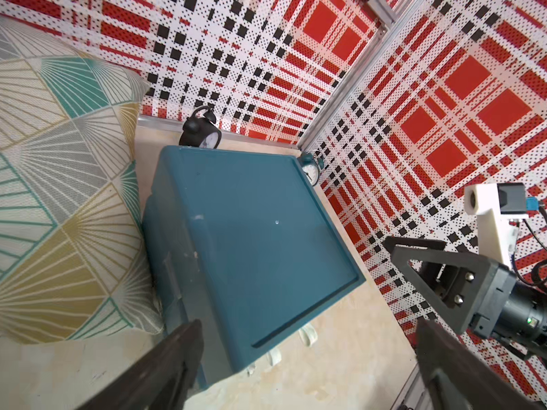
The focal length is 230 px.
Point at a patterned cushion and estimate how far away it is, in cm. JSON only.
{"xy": [63, 278], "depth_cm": 21.6}
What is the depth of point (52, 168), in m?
0.226
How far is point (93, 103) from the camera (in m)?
0.296
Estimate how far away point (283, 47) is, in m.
0.586
